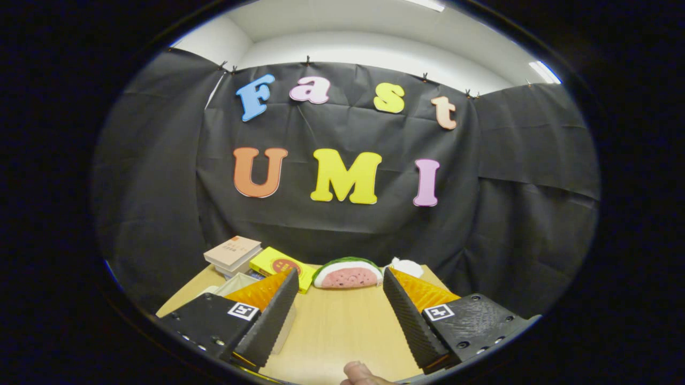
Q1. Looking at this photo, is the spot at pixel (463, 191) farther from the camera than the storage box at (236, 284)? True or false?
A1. true

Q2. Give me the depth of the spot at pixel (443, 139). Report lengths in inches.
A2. 34.3 inches

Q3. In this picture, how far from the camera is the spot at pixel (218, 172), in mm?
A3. 807 millimeters

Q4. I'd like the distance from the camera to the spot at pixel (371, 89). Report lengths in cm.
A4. 83.1 centimeters

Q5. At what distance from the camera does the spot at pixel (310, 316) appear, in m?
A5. 0.420 meters

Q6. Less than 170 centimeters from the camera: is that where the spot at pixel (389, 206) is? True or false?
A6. true

